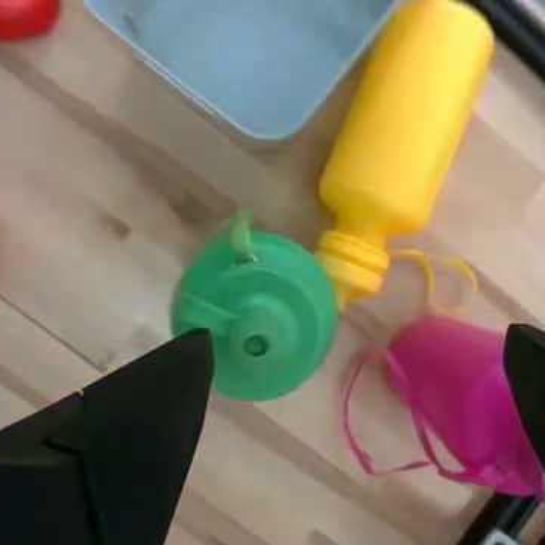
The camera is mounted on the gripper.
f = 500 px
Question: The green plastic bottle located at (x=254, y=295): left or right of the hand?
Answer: Left

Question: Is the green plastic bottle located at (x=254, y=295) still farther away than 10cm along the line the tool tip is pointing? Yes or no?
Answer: No

